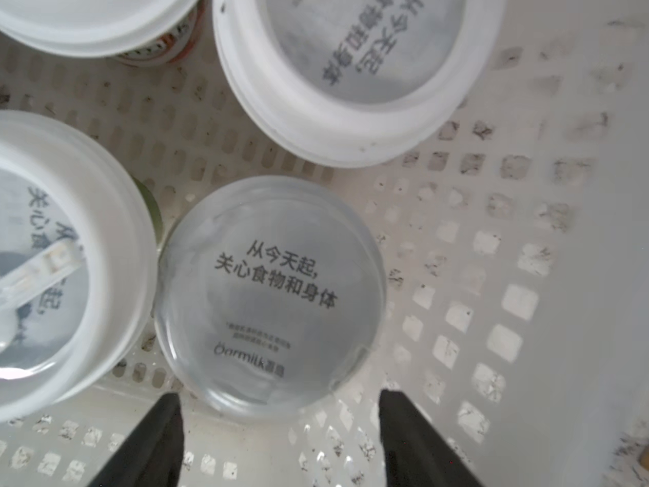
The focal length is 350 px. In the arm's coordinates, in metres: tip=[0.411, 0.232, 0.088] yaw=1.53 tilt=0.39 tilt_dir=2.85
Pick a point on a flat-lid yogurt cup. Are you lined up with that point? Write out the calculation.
Flat-lid yogurt cup: at (271, 298)
Going straight down, the gripper lands at: (271, 392)
Gap right in the image ~ -0.001 m
Gap up in the image ~ 0.028 m
Image right, in the arm's axes = (cos(yaw), sin(yaw)) = (cos(1.53), sin(1.53)) = (0.041, 0.999)
Image up, in the arm's axes = (-sin(yaw), cos(yaw)) = (-0.999, 0.041)
Move = gap right * image right + gap up * image up = -0.001 * (0.041, 0.999) + 0.028 * (-0.999, 0.041) = (-0.028, 0.000) m
Target = tip + move = (0.411, 0.232) + (-0.028, 0.000) = (0.383, 0.232) m
Length of the move = sqrt((-0.028)**2 + 0.000**2) = 0.028 m
Lined up (within 0.02 m)? 0.028 >= 0.02, so no
